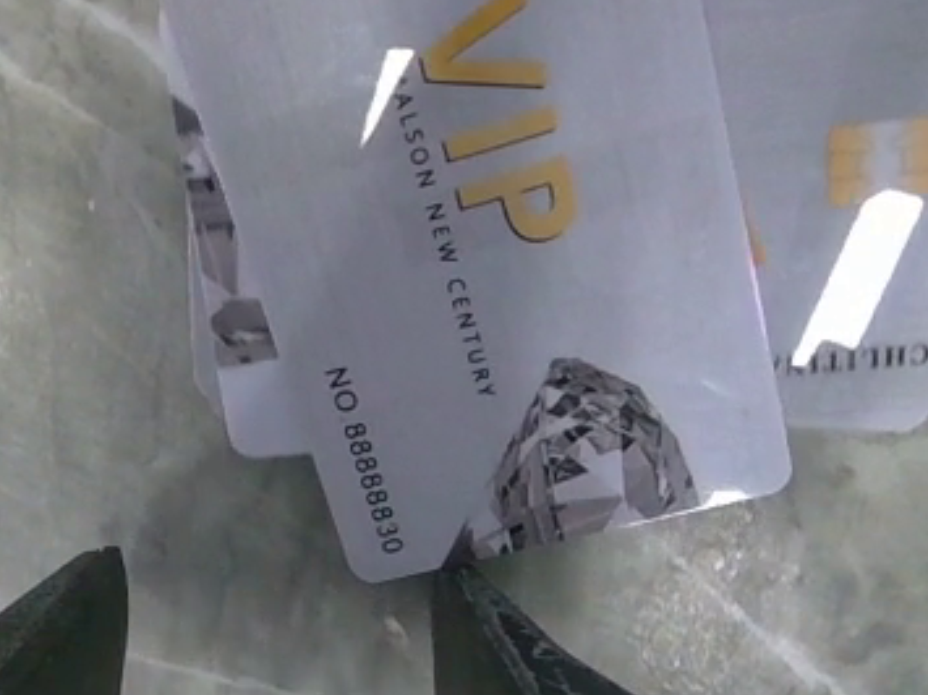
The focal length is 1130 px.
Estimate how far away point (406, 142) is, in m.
0.12
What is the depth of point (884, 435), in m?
0.14
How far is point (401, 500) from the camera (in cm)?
13.9
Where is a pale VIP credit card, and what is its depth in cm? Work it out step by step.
Position in the image: (437, 19)
Edge pixels: (233, 220), (721, 111)
Apparent span = √((721 − 233)² + (220 − 111)²) = 500 px
Real span ≈ 5.4 cm
Depth = focal length × real span / apparent span = 1130 × 5.4 / 500 = 12.2 cm
